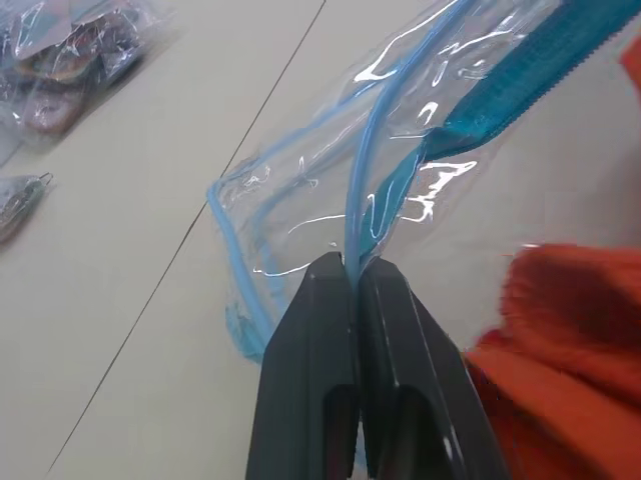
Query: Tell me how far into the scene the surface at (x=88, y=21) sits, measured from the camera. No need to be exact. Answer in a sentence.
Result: The surface at (x=88, y=21) is at a depth of 43 centimeters.
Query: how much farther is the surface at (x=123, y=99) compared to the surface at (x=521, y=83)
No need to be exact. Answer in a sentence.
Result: The difference in camera distance, the surface at (x=123, y=99) minus the surface at (x=521, y=83), is 34 centimeters.
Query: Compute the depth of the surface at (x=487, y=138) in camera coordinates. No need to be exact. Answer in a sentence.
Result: Looking through the camera, the surface at (x=487, y=138) is about 10 centimeters away.
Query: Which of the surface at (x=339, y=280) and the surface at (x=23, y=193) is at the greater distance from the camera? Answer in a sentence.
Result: Ranking the surface at (x=339, y=280) and the surface at (x=23, y=193) by depth, the farther comes out as the surface at (x=23, y=193).
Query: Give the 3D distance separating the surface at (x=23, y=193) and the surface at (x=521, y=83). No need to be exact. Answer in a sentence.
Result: A string stretched from the surface at (x=23, y=193) to the surface at (x=521, y=83) would measure 47 centimeters.
